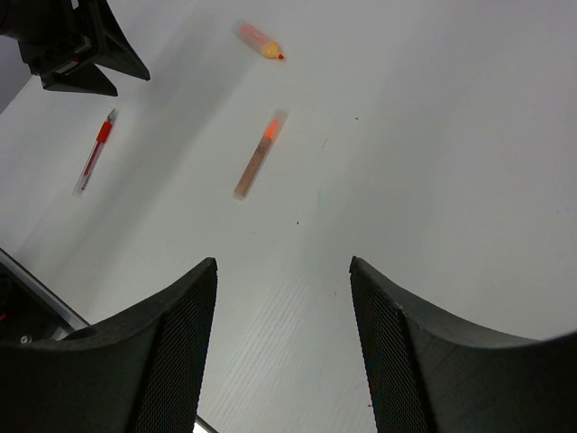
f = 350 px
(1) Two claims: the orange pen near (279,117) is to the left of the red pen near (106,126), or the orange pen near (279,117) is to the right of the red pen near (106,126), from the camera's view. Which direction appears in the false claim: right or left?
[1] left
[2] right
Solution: 1
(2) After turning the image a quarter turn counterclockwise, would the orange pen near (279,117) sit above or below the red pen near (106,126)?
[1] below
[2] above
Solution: 2
